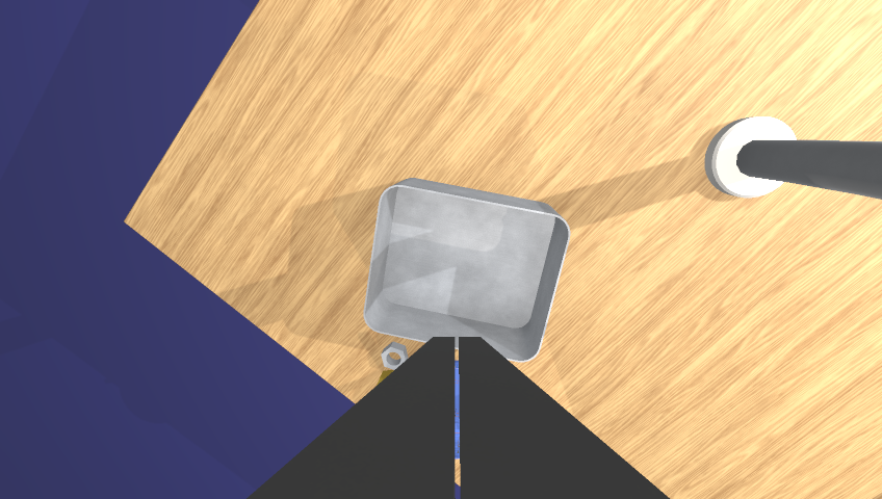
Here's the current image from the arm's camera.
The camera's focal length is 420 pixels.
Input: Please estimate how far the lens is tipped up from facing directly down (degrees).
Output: 16
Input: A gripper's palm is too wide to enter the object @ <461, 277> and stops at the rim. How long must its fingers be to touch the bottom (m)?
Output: 0.088
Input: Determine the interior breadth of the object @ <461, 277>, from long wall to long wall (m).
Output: 0.171
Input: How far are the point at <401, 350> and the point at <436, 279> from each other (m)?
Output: 0.111
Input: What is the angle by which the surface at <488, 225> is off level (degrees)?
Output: 0
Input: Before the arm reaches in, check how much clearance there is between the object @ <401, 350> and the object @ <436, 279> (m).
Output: 0.055
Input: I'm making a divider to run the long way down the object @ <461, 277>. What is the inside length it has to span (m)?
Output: 0.203
